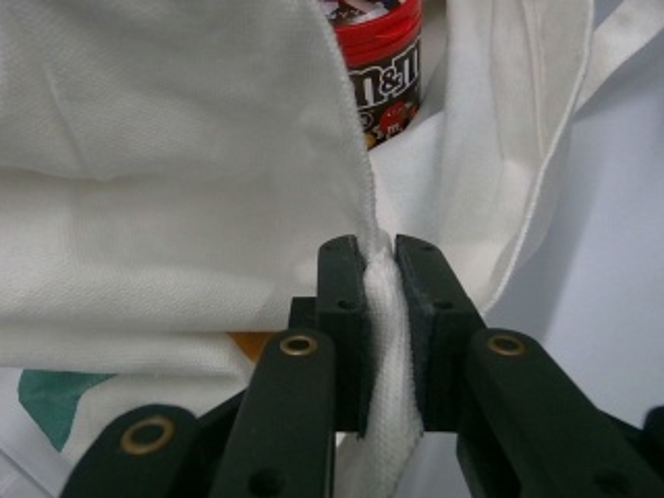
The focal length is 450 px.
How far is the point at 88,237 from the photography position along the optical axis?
10.0 centimetres

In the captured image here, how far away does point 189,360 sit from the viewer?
0.118m

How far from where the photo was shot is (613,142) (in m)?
0.207

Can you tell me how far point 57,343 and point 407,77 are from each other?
0.537 feet

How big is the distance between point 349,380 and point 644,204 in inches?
6.76

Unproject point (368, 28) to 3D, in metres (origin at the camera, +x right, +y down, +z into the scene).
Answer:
(0.013, -0.082, 0.167)

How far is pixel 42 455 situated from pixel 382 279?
0.505 ft

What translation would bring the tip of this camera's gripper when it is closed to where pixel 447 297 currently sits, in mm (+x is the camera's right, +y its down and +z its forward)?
(11, 1, -34)

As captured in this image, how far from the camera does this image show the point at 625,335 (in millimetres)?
160

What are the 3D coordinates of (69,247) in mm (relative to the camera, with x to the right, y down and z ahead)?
(-58, 0, 98)

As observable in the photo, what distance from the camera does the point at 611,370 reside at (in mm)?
154

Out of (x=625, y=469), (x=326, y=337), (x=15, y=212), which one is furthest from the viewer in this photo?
(x=15, y=212)

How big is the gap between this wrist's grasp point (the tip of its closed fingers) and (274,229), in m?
0.027

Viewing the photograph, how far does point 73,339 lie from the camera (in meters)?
0.112

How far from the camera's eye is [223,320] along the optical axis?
11.4cm

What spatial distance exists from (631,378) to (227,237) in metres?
0.142

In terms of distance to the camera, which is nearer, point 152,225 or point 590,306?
point 152,225

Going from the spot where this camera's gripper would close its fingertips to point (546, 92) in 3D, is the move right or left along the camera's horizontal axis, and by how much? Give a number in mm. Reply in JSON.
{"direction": "right", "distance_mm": 70}

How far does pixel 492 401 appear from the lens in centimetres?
6.2

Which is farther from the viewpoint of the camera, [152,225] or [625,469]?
[152,225]

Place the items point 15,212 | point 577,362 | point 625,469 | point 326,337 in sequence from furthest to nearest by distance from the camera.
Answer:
point 577,362 → point 15,212 → point 326,337 → point 625,469

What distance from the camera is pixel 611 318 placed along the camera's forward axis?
16.3 cm

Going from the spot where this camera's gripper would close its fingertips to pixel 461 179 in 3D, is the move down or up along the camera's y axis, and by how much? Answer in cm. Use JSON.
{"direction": "up", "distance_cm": 3.4}

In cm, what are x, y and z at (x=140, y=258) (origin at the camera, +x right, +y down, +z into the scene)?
(-4.5, 0.2, 10.5)

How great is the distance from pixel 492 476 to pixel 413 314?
0.095 feet

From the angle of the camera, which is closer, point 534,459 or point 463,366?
point 534,459

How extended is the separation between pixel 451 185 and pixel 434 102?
0.061 m
